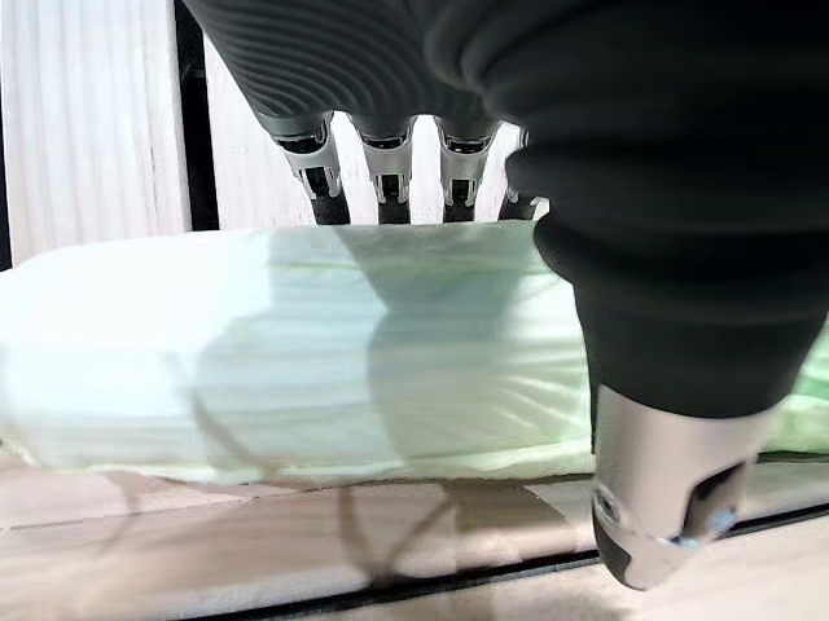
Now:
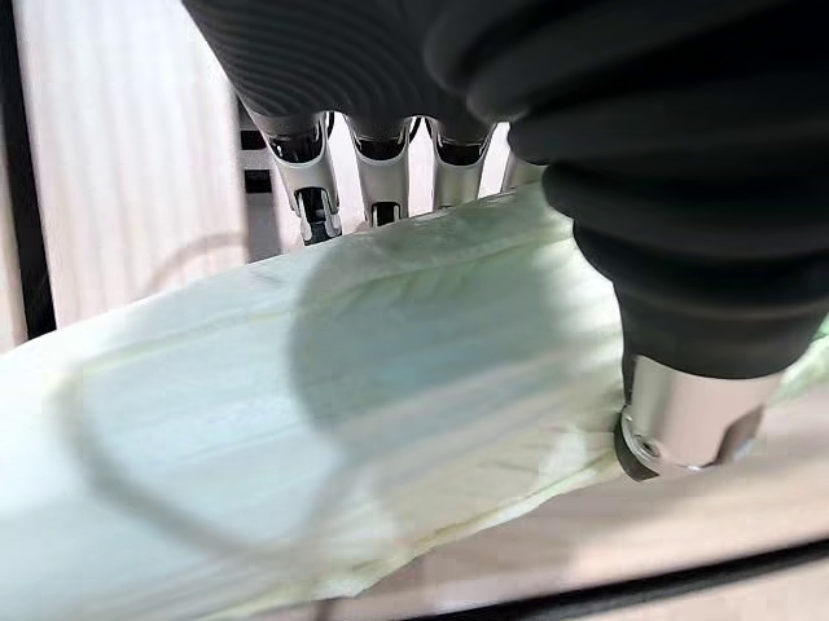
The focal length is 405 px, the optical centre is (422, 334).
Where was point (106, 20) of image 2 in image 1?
[70, 70]
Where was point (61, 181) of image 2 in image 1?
[33, 211]
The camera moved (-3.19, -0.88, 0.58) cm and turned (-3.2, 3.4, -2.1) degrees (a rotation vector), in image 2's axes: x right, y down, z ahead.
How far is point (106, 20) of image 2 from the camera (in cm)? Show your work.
In image 1: (70, 70)
Lens distortion: small
With the camera's turn undone = (70, 70) rotated by (3.2, -3.4, 2.1) degrees = (21, 5)
Parallax in x = 21 - 106 = -85 px
Pixels from centre = 21 - 422 = -401 px
Depth = (focal length × move right - pixels from centre × move ahead) / parallax = (405 × (-3.19) - (-401) × 0.58) / (-85) = (-1291.95 - (-232.58)) / (-85) = -1059.37 / (-85) = 12.5 cm
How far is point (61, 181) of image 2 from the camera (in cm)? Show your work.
In image 1: (33, 211)
Lens distortion: small
With the camera's turn undone = (33, 211) rotated by (3.2, -3.4, 2.1) degrees = (-19, 161)
Parallax in x = -19 - 61 = -80 px
Pixels from centre = -19 - 422 = -441 px
Depth = (focal length × move right - pixels from centre × move ahead) / parallax = (405 × (-3.19) - (-441) × 0.58) / (-80) = (-1291.95 - (-255.78)) / (-80) = -1036.17 / (-80) = 13.0 cm
